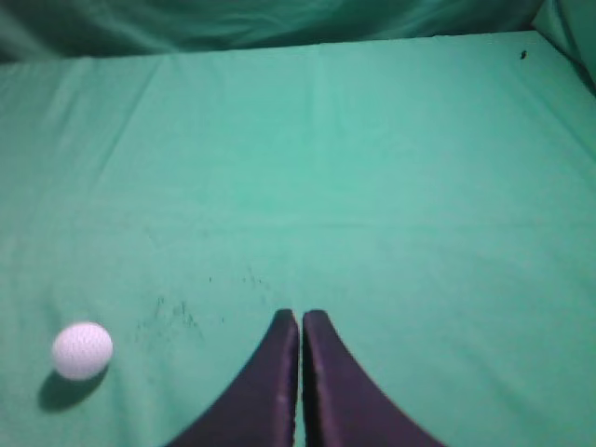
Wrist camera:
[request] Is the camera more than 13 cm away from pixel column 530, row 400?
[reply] yes
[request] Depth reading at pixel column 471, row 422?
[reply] 29.1 cm
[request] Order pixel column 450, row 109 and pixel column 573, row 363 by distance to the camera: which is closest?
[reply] pixel column 573, row 363
